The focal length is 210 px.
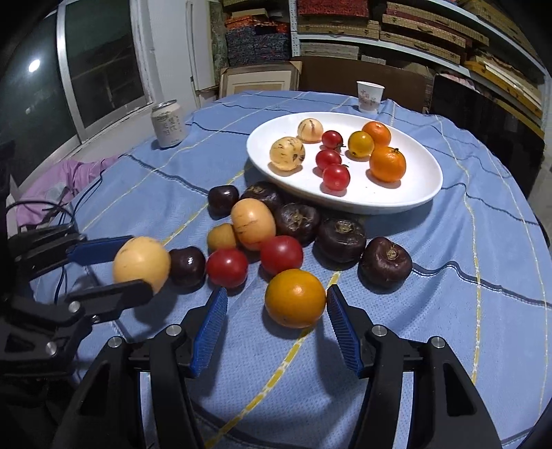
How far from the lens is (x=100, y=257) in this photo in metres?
0.114

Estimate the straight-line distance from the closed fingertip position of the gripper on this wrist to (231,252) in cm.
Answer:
4.6

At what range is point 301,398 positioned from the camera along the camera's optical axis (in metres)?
0.098

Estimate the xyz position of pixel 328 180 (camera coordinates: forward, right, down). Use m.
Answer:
(0.205, 0.051, -0.055)

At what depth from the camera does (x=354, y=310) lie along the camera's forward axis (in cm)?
9.3

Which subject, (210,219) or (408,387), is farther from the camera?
(210,219)

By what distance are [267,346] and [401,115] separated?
0.648 metres

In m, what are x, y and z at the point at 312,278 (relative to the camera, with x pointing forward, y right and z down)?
(0.121, 0.021, 0.025)

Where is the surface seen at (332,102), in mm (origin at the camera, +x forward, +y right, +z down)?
(523, 161, -390)

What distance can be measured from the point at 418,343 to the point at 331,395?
0.211 feet

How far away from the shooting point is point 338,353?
0.386 feet

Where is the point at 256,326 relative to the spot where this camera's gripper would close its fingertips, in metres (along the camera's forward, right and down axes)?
(0.006, -0.015, 0.025)

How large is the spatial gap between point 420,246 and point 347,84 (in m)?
1.347

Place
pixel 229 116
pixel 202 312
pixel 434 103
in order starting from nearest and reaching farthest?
1. pixel 202 312
2. pixel 229 116
3. pixel 434 103

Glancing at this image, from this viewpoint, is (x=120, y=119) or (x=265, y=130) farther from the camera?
(x=120, y=119)

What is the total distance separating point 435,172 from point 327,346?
23.9 cm

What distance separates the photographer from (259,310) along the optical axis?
14.4 centimetres

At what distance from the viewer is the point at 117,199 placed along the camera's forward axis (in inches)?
9.99

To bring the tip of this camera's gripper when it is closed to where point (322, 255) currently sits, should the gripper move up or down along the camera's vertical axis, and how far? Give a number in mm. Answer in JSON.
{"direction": "up", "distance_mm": 20}

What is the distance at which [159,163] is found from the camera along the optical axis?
0.313 meters

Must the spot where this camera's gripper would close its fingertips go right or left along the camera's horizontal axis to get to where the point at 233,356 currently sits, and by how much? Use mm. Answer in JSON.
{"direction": "left", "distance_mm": 30}

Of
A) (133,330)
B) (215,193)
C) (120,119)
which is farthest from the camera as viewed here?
(120,119)

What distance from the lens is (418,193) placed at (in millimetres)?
200

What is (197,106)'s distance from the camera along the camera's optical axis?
52.65 inches

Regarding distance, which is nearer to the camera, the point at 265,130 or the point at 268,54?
the point at 265,130

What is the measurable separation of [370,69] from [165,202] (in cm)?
139.0

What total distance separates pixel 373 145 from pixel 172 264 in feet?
0.895
